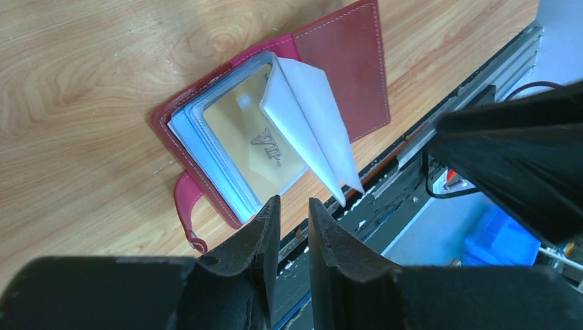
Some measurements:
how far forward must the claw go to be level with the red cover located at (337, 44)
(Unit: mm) 100 millimetres
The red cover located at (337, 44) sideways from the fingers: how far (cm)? 2.7 centimetres right
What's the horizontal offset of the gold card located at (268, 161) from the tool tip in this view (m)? 0.019 metres left
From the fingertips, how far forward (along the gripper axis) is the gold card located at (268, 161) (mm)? 54 millimetres
